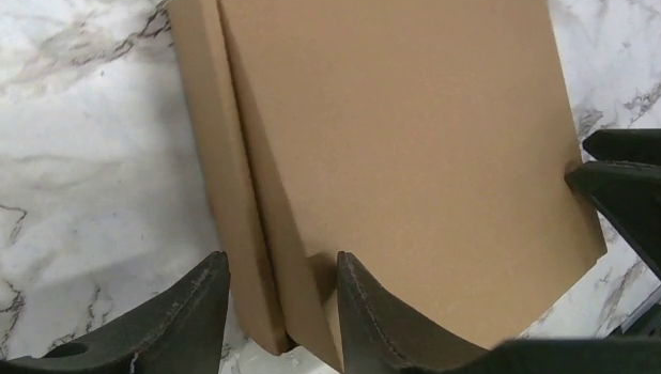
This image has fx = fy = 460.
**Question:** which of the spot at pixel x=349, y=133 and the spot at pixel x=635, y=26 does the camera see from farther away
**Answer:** The spot at pixel x=635, y=26

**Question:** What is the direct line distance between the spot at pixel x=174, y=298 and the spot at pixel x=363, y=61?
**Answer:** About 10.8 centimeters

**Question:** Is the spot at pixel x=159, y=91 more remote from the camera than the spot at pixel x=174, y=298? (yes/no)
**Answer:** Yes

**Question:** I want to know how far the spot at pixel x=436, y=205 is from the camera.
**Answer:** About 18.4 centimeters

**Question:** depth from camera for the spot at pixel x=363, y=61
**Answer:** About 16.8 centimeters

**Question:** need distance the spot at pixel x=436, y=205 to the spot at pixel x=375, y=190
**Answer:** About 3.2 centimeters

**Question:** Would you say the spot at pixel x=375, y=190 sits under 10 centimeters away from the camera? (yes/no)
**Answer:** No

